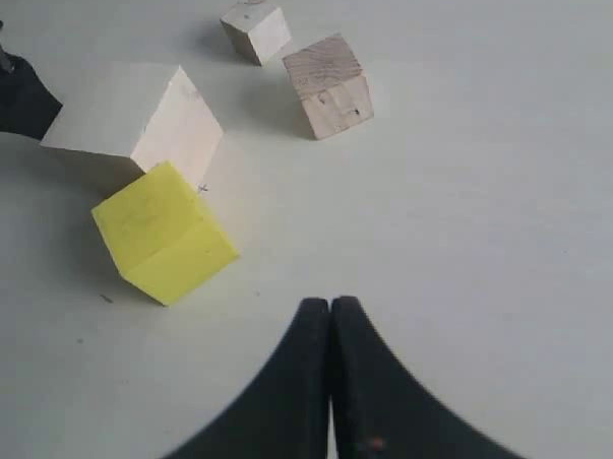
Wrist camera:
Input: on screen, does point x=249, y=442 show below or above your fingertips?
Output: Below.
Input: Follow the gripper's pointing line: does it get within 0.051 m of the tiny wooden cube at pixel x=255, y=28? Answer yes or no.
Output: No.
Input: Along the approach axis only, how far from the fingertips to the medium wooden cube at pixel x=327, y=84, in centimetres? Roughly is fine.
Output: 26
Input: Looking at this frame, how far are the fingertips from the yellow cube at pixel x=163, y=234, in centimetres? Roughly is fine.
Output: 21
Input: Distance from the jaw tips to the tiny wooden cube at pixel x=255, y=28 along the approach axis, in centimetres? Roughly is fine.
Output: 35
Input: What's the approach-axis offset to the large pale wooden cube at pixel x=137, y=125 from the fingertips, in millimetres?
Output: 225
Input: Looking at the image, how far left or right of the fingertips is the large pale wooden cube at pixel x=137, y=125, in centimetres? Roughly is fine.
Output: left: 12
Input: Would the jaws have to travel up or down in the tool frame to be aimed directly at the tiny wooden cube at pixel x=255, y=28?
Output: up
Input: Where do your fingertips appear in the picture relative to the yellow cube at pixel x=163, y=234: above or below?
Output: Below.
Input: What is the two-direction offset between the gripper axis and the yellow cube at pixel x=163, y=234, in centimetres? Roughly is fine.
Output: left: 10, down: 5
